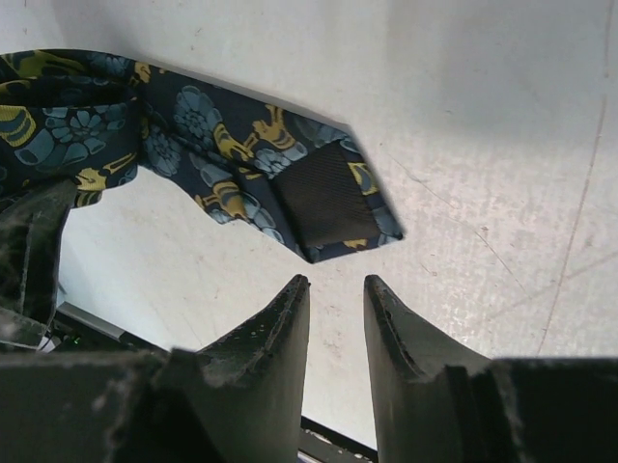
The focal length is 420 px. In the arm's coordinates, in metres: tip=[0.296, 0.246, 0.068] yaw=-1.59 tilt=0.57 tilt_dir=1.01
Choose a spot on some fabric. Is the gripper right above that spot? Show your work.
Fabric: pixel (42, 115)
Spot straight below the gripper: (398, 205)
Error right in the picture ≈ -0.142 m
Error up in the picture ≈ 0.041 m
Picture right, in the arm's axes = (cos(yaw), sin(yaw)) = (cos(-1.59), sin(-1.59)) = (-0.019, -1.000)
Picture up, in the arm's axes = (-sin(yaw), cos(yaw)) = (1.000, -0.019)
Move = error right × picture right + error up × picture up = -0.142 × (-0.019, -1.000) + 0.041 × (1.000, -0.019) = (0.044, 0.141) m
New position = tip + move = (0.296, 0.246) + (0.044, 0.141) = (0.340, 0.387) m
Length of the move = √(0.044² + 0.141²) = 0.148 m
Lined up (within 0.02 m)? 0.148 ≥ 0.02, so no
